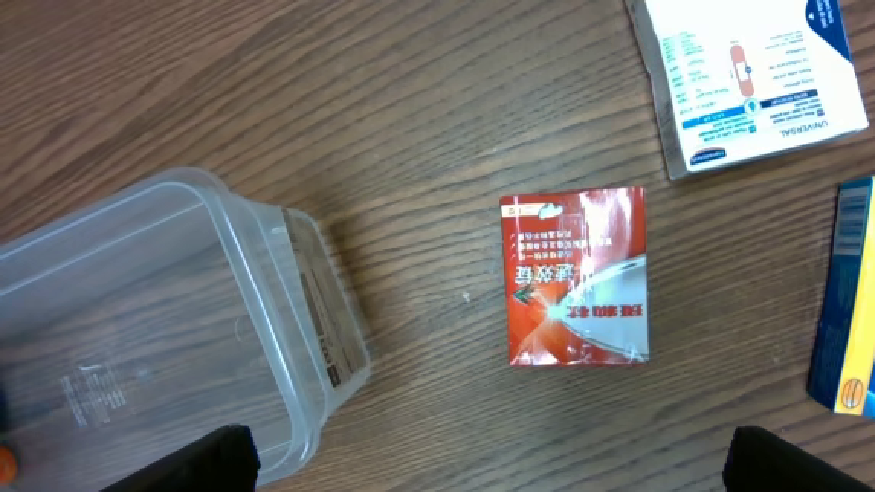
- The small red box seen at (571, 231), left or right of the fingertips, and how much?
A) 4.2 cm left
B) 4.2 cm right
- B
- how much further forward from the jaw tips to the small red box
A) 10.7 cm
B) 15.8 cm
C) 7.2 cm
D) 23.4 cm
- B
- I need to line up with the container seen at (180, 326). How far sideways?
A) 19.4 cm right
B) 19.4 cm left
- B
